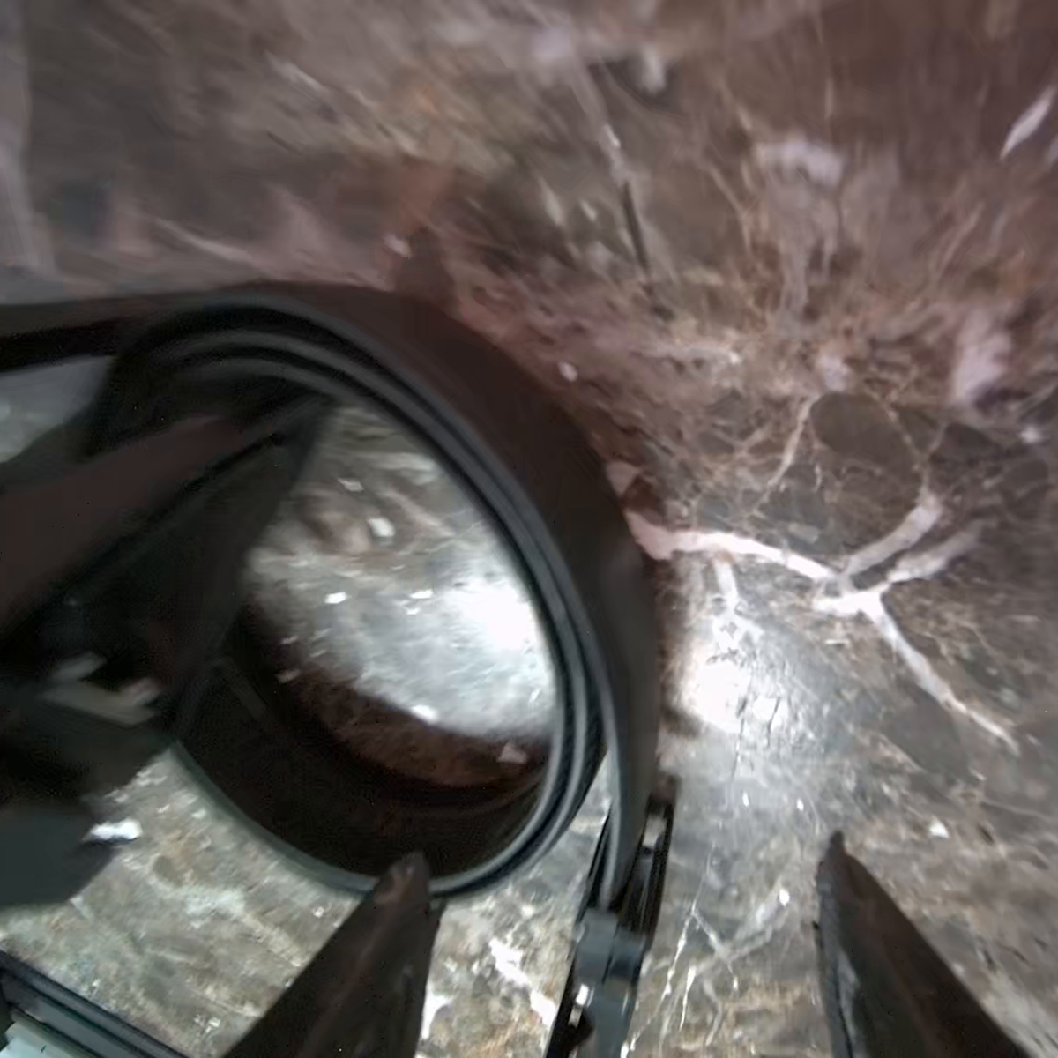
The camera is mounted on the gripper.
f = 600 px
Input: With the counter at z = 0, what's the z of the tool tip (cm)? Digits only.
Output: 6.1
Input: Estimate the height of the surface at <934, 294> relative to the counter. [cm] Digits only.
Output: 0.0
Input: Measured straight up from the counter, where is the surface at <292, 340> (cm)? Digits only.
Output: 3.6
